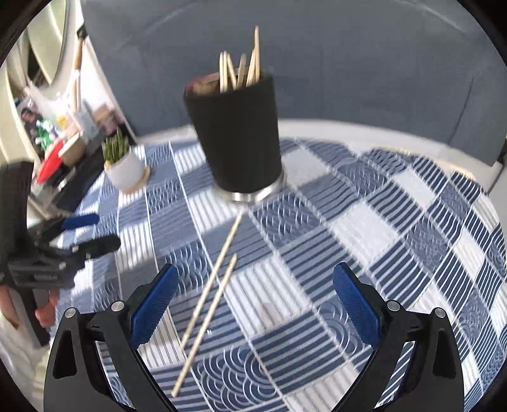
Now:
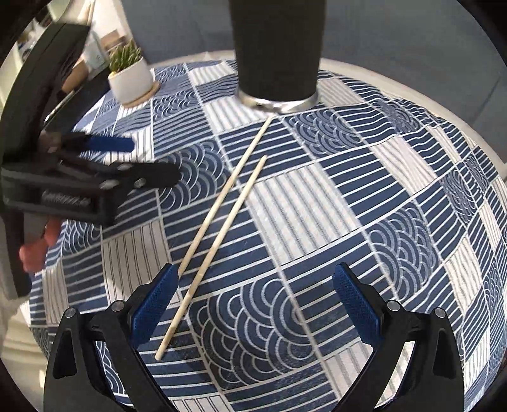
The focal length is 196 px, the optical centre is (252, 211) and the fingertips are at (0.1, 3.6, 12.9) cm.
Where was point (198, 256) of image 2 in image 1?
[193, 337]
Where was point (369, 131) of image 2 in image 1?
[329, 206]
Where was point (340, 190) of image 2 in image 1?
[295, 277]
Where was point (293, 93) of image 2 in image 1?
[260, 181]
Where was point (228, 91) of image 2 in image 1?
[208, 179]
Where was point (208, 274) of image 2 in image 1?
[201, 346]
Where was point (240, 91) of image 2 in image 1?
[216, 184]
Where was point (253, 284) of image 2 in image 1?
[231, 350]
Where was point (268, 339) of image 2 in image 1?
[244, 383]
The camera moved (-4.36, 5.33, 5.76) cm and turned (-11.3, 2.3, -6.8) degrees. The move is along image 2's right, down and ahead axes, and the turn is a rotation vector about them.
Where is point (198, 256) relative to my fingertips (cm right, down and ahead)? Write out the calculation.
In image 1: (193, 337)
Lens distortion: too large to triangulate
Depth by eye ≈ 13.8 cm
Right of the camera ≈ -4.0 cm
Down from the camera ≈ 3.4 cm
From the fingertips = (right, down, depth) - fingertips = (-4.0, 3.4, 13.8) - (0.1, 3.6, 12.9) = (-4.1, -0.2, 0.9) cm
Between the fingers? maybe
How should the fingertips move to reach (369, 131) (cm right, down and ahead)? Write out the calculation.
In image 1: (329, 206)
Lens distortion: too large to triangulate
Depth by eye ≈ 19.0 cm
Right of the camera ≈ 13.9 cm
Down from the camera ≈ -9.5 cm
From the fingertips = (right, down, depth) - fingertips = (13.9, -9.5, 19.0) - (0.1, 3.6, 12.9) = (13.8, -13.1, 6.1) cm
Between the fingers? no
